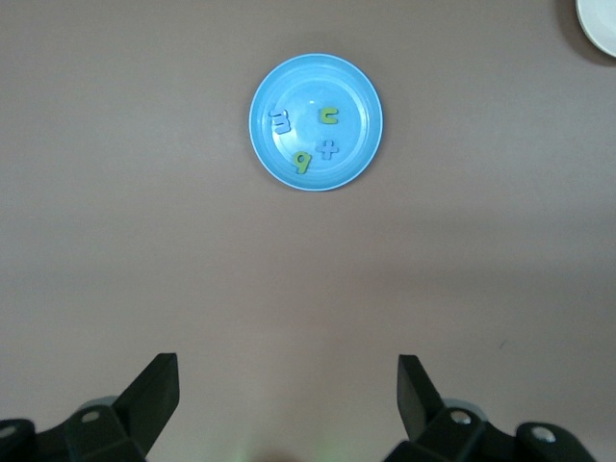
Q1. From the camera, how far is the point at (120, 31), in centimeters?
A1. ~57.0 cm

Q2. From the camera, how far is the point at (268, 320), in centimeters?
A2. ~63.8 cm

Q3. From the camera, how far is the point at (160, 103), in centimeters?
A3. ~58.5 cm

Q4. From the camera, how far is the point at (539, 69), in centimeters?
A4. ~55.4 cm

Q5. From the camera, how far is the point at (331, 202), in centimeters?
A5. ~60.0 cm

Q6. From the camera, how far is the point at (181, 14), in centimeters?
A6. ~56.2 cm

